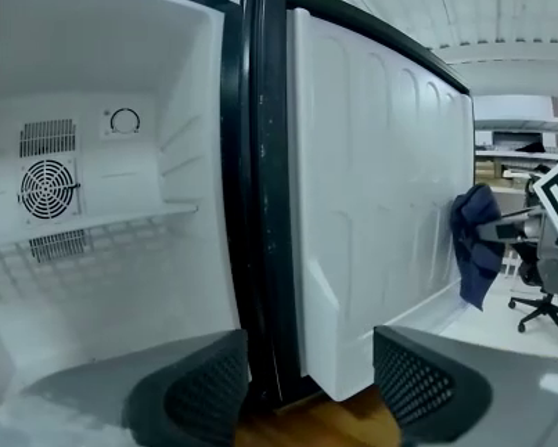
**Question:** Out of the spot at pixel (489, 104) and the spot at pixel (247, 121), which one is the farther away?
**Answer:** The spot at pixel (489, 104), I'd say.

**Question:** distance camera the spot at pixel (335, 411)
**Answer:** Close to 21.2 centimetres.

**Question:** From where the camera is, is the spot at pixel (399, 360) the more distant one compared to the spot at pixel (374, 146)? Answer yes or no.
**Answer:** no

